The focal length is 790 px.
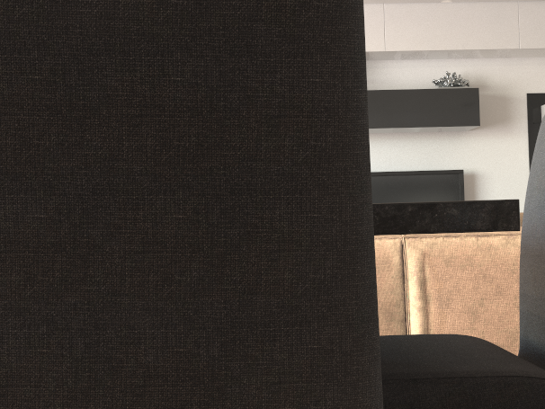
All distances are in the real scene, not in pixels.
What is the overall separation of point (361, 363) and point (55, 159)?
0.26 metres

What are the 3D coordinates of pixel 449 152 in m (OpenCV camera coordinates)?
(1.56, -0.46, 6.95)

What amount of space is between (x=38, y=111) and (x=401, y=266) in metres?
2.68

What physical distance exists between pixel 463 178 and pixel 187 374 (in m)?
6.47

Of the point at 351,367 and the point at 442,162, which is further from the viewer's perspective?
the point at 442,162

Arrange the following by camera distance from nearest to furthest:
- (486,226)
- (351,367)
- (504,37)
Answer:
(351,367) < (486,226) < (504,37)

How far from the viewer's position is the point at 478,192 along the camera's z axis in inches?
274

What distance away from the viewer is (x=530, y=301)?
1587 millimetres

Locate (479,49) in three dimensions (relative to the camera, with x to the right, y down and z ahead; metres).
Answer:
(1.74, -1.30, 6.59)

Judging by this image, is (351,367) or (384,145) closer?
(351,367)

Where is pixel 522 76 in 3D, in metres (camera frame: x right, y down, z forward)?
(2.22, -1.13, 6.98)

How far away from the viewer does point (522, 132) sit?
6.97 metres

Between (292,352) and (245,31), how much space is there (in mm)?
230

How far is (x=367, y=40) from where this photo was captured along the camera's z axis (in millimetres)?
6554

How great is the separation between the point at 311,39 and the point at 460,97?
247 inches

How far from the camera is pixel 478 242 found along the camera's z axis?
3083 millimetres

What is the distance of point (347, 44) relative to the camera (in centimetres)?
55

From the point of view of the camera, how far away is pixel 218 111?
0.55 meters

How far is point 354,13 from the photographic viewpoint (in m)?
0.55

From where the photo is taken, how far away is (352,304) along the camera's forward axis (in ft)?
1.90

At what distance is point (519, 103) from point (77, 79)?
689cm

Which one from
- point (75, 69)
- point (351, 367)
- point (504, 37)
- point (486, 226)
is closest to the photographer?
point (75, 69)
